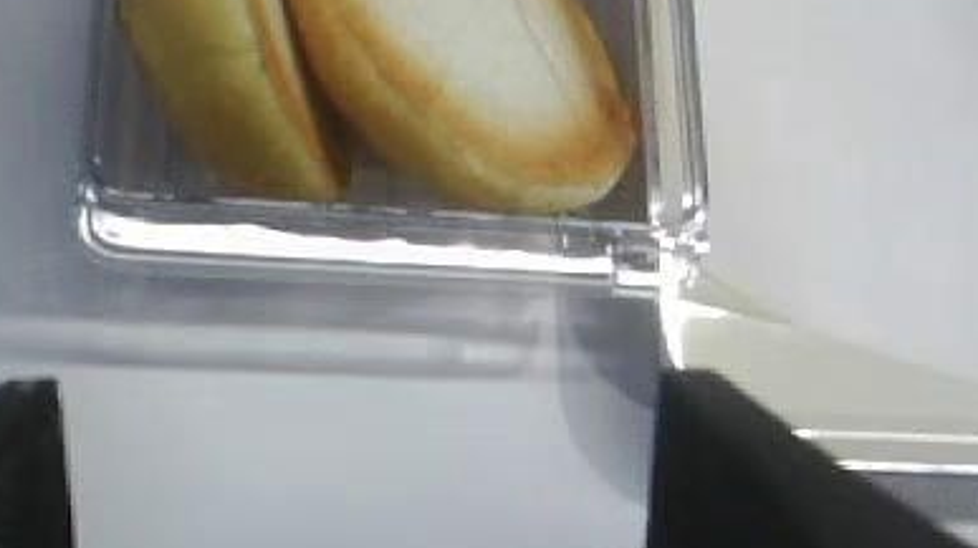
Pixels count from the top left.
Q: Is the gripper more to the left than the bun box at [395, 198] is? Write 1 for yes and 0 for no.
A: 1
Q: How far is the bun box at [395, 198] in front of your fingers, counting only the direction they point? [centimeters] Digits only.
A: 14.2
